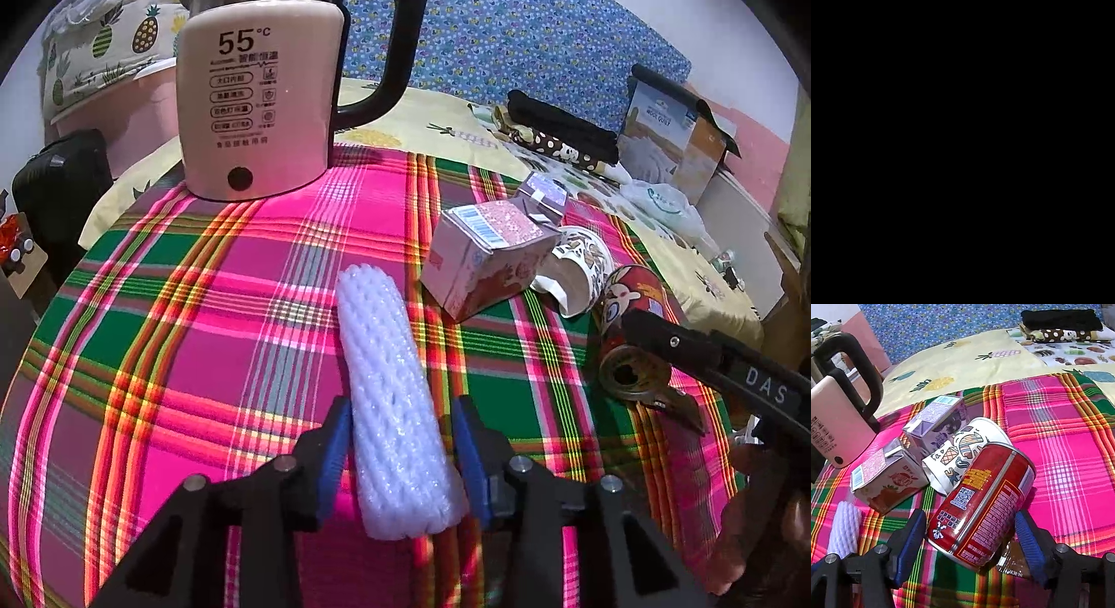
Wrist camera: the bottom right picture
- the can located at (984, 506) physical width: 1.7 inches
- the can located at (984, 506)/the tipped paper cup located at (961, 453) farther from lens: the tipped paper cup
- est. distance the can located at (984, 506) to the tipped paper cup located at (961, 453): 2.7 inches
